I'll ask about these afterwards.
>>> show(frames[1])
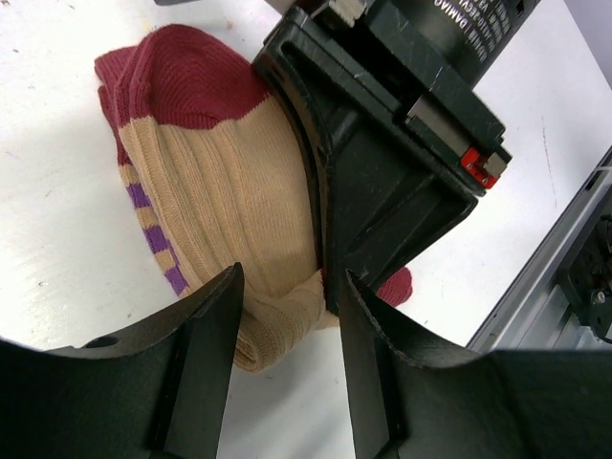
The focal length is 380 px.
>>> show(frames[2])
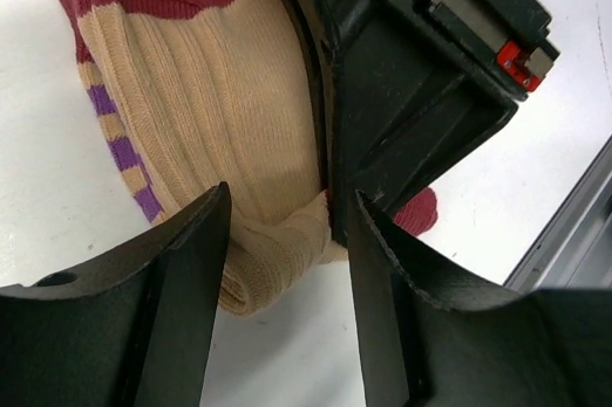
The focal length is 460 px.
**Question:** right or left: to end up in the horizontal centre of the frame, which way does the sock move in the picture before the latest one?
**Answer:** right

